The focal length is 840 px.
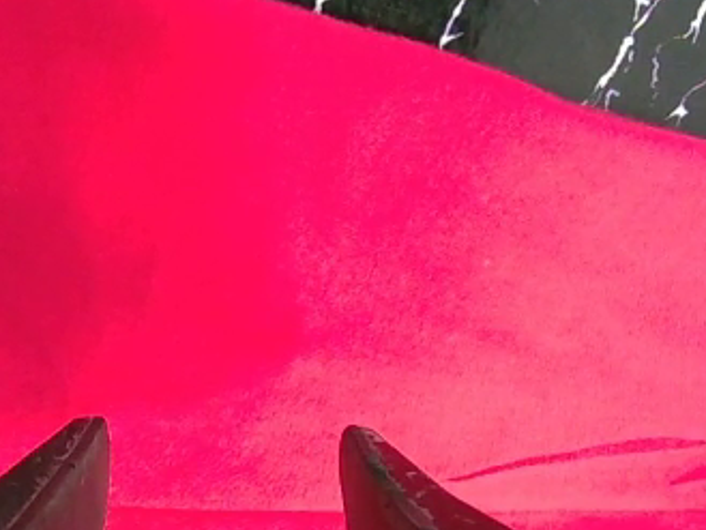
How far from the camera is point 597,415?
224 mm

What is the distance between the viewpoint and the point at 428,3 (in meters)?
0.16

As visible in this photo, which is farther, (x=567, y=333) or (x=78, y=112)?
(x=567, y=333)

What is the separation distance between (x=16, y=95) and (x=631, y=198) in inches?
5.28

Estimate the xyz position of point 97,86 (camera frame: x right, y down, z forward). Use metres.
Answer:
(-0.042, -0.029, 0.135)

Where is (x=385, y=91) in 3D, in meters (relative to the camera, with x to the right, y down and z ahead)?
(0.005, -0.031, 0.158)

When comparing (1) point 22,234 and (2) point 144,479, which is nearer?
(1) point 22,234

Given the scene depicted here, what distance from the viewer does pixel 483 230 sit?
18.2cm

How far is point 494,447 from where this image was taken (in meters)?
0.21

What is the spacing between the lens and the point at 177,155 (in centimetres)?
14.5

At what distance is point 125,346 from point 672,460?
0.17 m

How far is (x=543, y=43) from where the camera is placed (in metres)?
0.18

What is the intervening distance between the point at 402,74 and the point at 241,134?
3.2 cm

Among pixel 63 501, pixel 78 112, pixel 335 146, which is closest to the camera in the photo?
pixel 63 501

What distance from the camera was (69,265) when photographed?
143 millimetres

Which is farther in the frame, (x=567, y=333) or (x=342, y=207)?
(x=567, y=333)

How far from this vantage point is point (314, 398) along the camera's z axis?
0.18 metres

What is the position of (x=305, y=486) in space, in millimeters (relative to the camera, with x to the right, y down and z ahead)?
(-11, 50, 187)

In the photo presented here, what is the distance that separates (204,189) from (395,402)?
0.230 ft

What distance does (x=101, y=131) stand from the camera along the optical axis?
0.14m

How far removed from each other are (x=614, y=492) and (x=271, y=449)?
0.369 ft

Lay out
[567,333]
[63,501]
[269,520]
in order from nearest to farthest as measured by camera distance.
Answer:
[63,501], [269,520], [567,333]

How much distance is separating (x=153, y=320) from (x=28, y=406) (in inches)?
1.12
